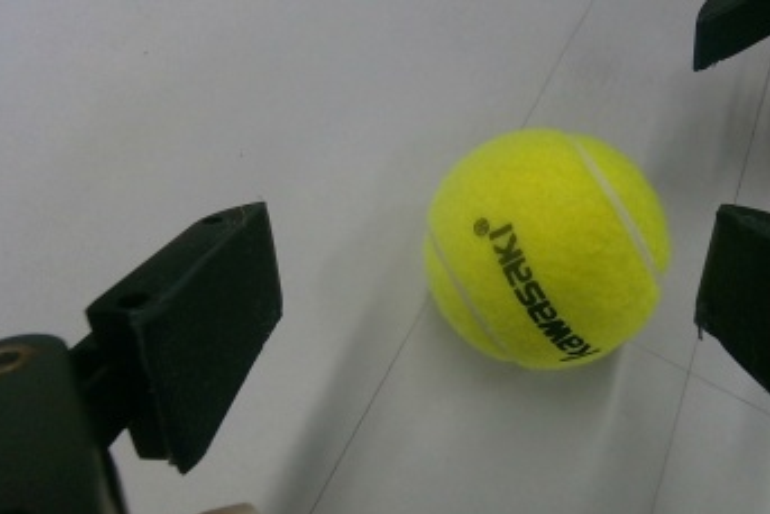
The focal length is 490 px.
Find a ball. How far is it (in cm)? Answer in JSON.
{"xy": [544, 263], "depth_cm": 10.8}
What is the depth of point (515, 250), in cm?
10.9
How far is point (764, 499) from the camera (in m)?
0.157
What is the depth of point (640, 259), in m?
0.115
